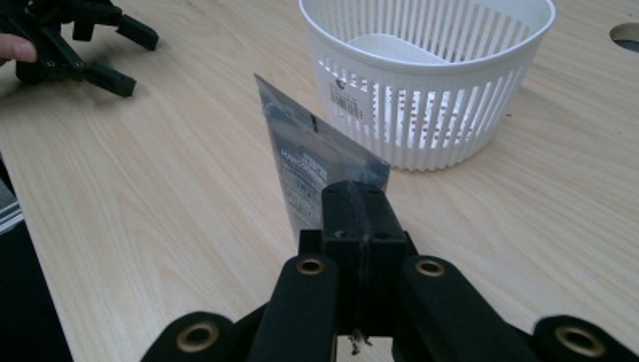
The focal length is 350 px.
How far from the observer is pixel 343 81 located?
0.726ft

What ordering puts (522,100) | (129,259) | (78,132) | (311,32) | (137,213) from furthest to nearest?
(78,132) > (522,100) > (137,213) > (129,259) > (311,32)

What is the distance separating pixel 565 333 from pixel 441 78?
0.500 ft

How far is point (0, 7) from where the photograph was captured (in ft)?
0.974

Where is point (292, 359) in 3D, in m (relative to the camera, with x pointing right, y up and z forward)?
(-0.004, -0.025, 0.049)

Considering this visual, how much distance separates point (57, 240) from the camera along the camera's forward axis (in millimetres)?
263

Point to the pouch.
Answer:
(308,156)

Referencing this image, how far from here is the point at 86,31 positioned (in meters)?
0.375

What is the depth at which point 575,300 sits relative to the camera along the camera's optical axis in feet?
0.658

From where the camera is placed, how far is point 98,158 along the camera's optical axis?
31.1cm

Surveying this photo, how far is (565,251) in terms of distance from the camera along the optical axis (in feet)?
0.714

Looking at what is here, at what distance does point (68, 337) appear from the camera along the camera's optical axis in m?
0.218

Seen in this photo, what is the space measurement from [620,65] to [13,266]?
584 mm

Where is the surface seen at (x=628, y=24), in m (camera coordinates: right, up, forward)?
(0.298, 0.151, 0.342)

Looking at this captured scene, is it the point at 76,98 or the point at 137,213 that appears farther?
the point at 76,98

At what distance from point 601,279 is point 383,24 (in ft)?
0.814

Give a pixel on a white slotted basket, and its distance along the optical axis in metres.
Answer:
[443, 111], 0.216 metres

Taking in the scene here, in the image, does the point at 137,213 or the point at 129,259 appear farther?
the point at 137,213

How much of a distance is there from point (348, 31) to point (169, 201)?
210 mm
